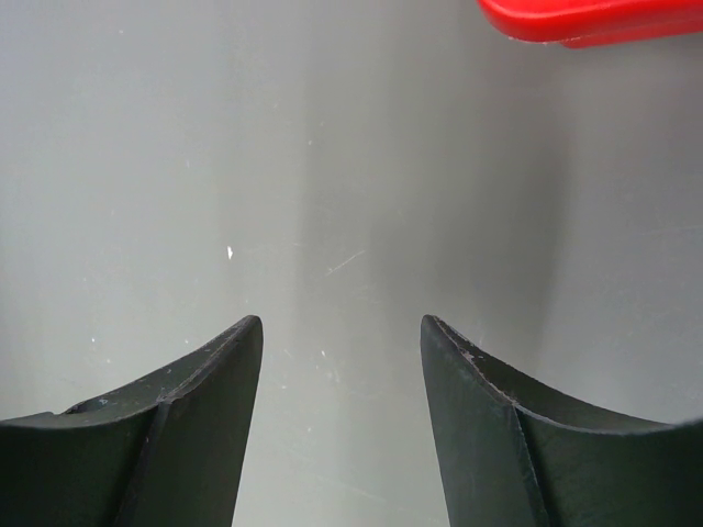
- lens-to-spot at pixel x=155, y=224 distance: 269 mm
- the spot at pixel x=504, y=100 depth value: 168 mm
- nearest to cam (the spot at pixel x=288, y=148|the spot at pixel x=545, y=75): The spot at pixel x=545, y=75
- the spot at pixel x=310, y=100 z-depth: 208 mm
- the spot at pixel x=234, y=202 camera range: 237 mm
